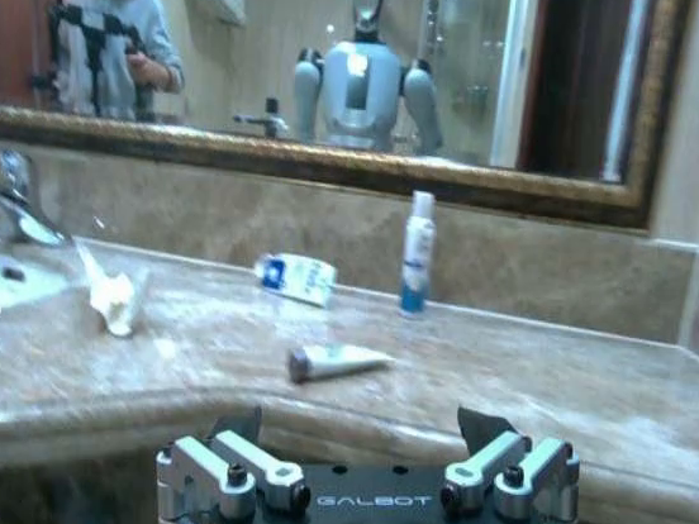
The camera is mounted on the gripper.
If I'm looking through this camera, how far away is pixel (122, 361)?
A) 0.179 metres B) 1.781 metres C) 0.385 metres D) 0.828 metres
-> C
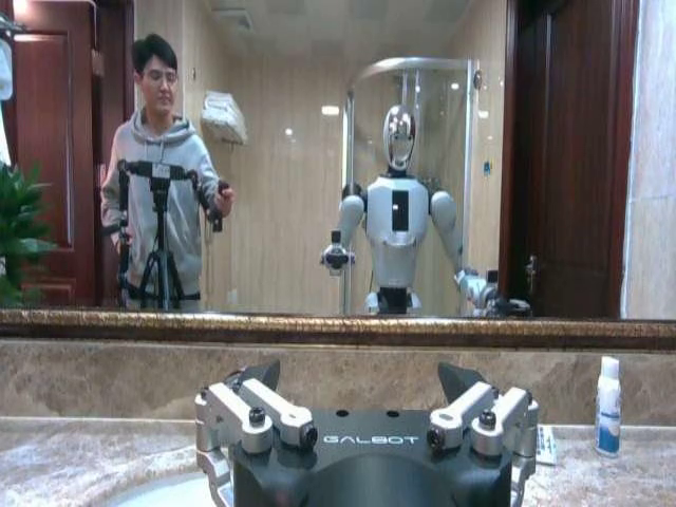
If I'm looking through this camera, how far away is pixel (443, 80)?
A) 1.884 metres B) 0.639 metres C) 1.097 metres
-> A
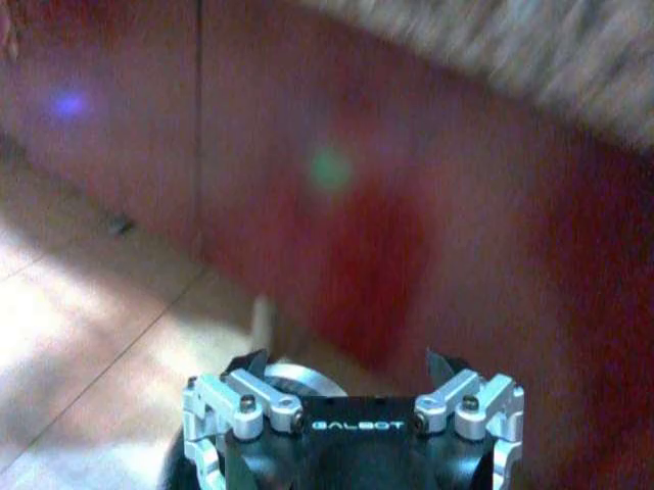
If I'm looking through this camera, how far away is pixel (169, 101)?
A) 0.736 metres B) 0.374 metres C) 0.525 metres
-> C
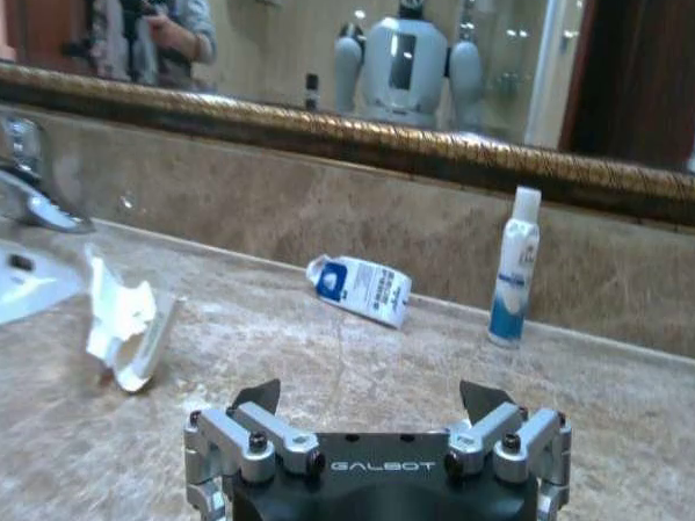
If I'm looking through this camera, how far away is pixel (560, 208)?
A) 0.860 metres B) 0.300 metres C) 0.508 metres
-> C
